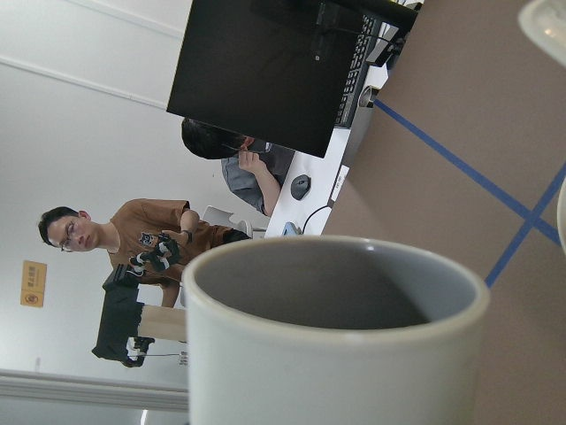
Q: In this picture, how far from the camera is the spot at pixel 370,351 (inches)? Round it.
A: approximately 3 in
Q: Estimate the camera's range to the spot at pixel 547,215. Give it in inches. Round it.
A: approximately 14 in
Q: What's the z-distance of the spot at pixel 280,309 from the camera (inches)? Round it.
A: approximately 6 in
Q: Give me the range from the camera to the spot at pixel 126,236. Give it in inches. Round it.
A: approximately 81 in
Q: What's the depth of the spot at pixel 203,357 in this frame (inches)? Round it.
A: approximately 4 in
